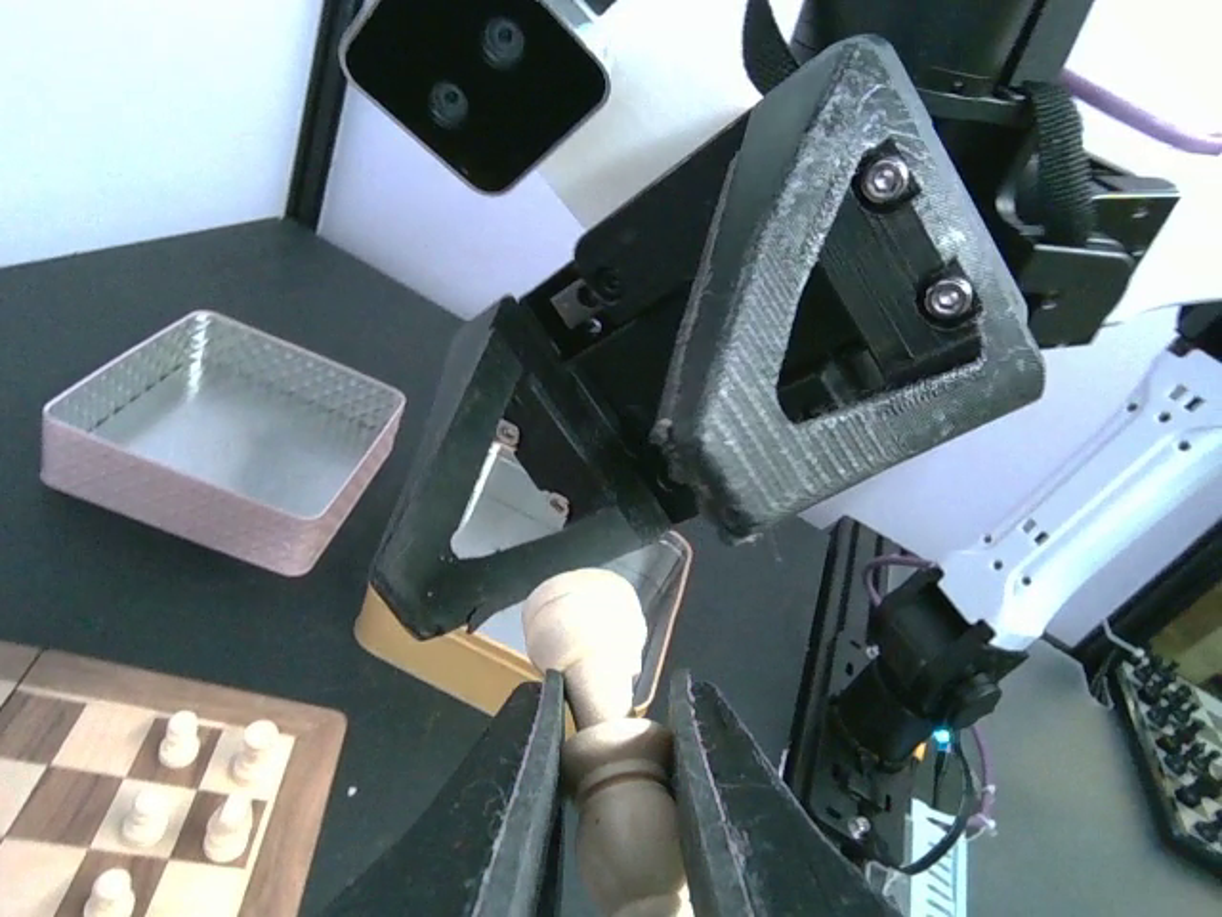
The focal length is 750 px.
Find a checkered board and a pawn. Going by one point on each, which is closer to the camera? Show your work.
Checkered board: at (83, 721), depth ≈ 33.3 cm
Pawn: at (583, 619), depth ≈ 9.2 cm
Comparison: 9.2 < 33.3
Answer: pawn
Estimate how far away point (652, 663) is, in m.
0.500
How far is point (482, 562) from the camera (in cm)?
13.8
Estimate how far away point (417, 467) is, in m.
0.137
